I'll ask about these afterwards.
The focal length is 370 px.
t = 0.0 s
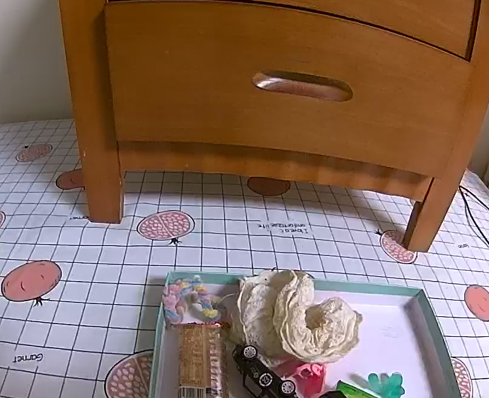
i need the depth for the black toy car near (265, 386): About 26.9 centimeters.
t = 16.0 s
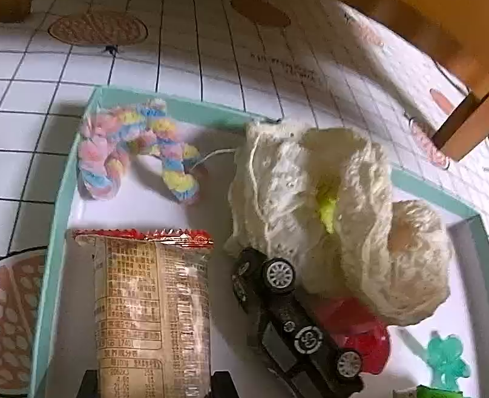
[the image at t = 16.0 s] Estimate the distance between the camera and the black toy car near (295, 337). About 12.5 centimeters.
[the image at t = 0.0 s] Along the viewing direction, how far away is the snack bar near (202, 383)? About 26.7 centimeters.
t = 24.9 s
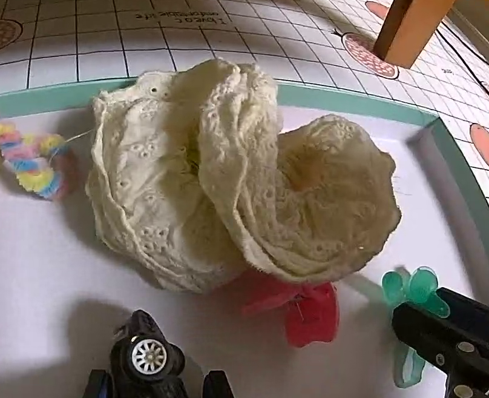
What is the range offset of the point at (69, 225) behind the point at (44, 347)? About 2.8 centimeters.
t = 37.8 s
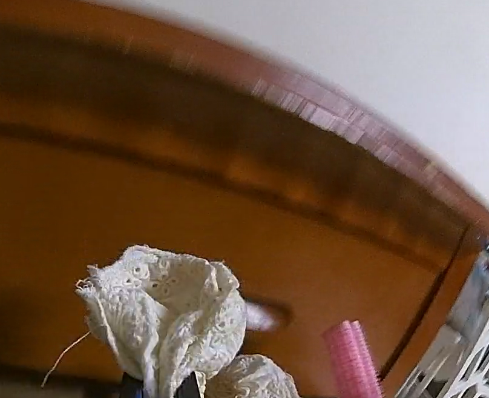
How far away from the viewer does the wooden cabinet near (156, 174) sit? About 18.2 centimeters.
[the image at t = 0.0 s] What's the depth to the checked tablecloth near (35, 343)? About 27.8 centimeters.
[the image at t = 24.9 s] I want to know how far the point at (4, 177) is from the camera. About 13.7 centimeters.
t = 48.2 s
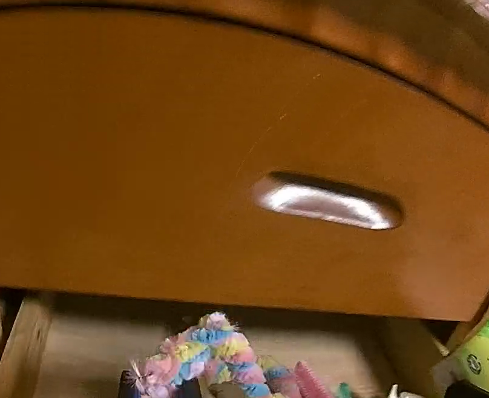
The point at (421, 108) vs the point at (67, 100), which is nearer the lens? The point at (67, 100).
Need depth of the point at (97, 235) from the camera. About 15.8 centimeters.
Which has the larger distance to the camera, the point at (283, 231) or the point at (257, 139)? The point at (283, 231).
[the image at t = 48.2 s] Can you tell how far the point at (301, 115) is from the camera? About 16.3 centimeters.
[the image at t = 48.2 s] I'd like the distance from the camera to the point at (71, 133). About 13.5 centimeters.
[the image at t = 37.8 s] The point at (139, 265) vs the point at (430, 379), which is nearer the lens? The point at (139, 265).
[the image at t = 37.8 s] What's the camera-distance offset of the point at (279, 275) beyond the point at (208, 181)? About 3.7 centimeters.
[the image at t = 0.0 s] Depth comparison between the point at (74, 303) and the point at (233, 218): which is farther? The point at (233, 218).
